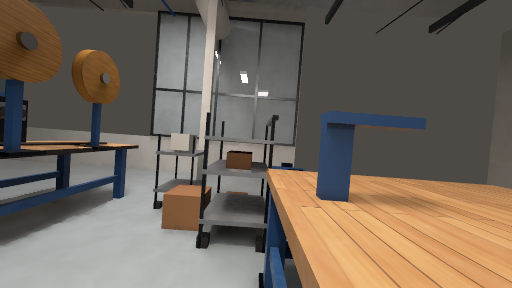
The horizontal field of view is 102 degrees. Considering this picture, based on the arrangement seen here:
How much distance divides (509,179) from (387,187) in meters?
7.153

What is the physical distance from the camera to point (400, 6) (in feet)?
16.179

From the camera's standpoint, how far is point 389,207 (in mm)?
720

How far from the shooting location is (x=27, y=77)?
61.80 inches

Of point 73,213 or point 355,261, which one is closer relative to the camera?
point 355,261

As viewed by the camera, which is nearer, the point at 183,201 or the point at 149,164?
the point at 183,201

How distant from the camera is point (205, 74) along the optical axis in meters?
3.367

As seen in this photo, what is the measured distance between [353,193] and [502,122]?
7.733 m

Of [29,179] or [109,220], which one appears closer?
[109,220]

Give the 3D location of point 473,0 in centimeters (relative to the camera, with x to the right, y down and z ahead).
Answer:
(431.4, -284.6, 410.5)

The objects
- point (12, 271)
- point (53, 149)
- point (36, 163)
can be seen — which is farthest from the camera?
point (36, 163)

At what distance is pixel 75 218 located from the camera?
86.30 inches

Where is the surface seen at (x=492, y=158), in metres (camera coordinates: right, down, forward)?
(6.494, 0.398, 5.682)

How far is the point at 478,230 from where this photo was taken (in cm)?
56.2

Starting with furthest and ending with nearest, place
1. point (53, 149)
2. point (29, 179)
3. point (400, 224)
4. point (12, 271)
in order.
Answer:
1. point (29, 179)
2. point (53, 149)
3. point (12, 271)
4. point (400, 224)

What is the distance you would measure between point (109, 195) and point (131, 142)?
2.555m

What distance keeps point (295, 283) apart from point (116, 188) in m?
2.702

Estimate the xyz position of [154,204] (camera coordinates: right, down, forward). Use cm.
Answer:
(-129.2, 77.0, 263.3)

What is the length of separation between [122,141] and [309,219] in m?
5.865

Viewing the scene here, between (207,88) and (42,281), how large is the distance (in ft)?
9.125

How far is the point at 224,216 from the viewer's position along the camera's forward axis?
6.174ft

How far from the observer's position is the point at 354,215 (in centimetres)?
60.8

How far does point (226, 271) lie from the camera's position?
1515 mm
